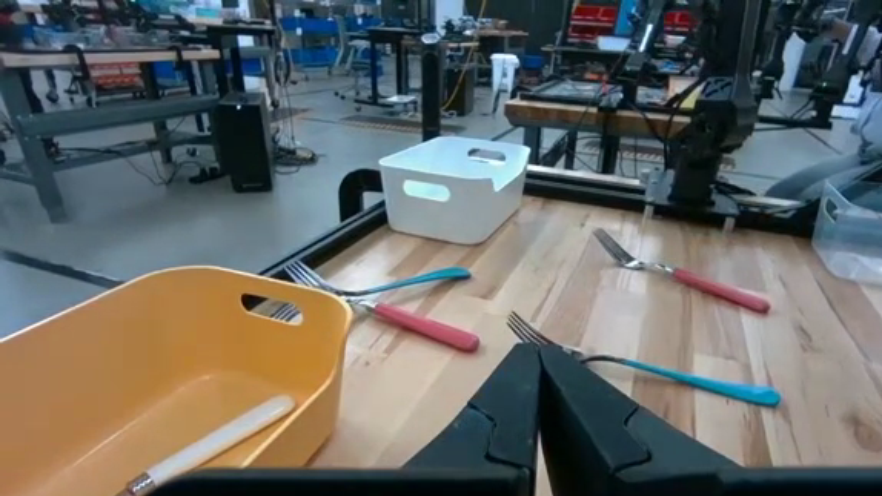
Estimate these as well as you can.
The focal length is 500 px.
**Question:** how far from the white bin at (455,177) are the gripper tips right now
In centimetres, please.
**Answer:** 44.3

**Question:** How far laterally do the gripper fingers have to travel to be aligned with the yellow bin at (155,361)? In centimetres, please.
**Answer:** left 22.2

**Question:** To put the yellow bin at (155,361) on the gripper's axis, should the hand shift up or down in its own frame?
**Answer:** down

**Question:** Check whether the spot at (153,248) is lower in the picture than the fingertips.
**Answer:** no

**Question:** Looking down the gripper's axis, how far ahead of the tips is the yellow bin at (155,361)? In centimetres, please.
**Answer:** 17.4

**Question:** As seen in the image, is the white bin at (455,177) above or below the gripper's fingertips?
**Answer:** above

